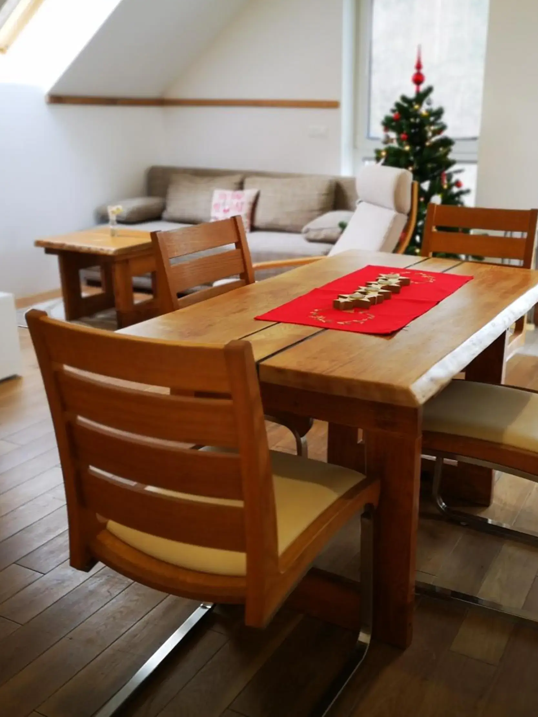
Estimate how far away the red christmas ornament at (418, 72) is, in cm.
448.4
